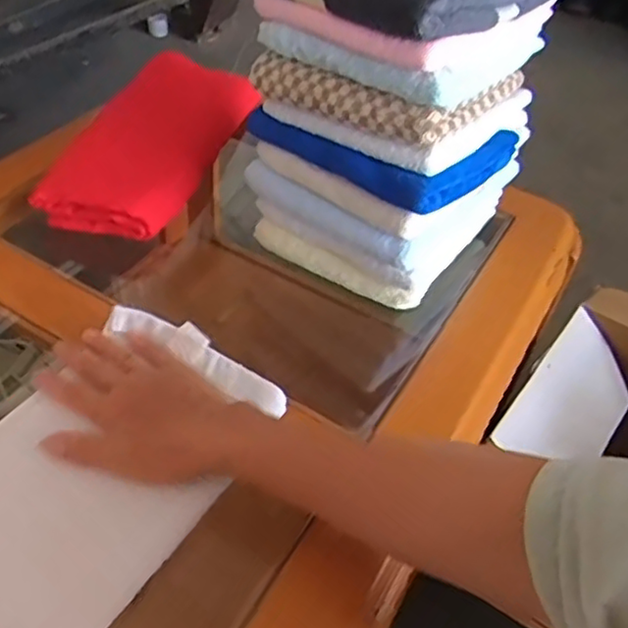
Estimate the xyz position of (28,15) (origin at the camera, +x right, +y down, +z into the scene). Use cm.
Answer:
(-56.5, -59.2, 130.5)

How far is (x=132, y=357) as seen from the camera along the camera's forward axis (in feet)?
1.679

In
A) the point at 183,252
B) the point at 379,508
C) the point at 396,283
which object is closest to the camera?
the point at 379,508

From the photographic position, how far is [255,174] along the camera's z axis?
2.024ft

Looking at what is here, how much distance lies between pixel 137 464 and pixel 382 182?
0.275 meters

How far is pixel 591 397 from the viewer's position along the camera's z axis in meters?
0.858

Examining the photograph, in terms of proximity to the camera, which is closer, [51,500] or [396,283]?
[51,500]

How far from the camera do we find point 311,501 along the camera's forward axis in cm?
41.4

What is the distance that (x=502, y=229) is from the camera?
2.387 feet

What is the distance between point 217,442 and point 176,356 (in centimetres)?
11.4

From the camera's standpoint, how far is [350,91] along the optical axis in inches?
20.46

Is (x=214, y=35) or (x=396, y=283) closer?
(x=396, y=283)

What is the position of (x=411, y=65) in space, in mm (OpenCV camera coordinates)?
(68, -174, 474)

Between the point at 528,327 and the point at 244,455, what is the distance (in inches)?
13.72

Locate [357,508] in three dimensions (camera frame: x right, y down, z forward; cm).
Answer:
(2.6, 11.7, 40.5)

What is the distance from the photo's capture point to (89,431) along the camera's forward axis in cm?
46.7

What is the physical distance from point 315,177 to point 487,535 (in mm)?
322

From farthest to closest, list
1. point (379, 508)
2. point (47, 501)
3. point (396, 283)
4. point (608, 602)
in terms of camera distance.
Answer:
point (396, 283), point (47, 501), point (379, 508), point (608, 602)

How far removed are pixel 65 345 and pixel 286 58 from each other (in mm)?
293

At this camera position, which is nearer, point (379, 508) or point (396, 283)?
point (379, 508)

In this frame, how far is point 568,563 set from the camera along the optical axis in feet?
1.094

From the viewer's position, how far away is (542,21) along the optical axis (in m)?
0.567

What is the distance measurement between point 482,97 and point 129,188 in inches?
13.03
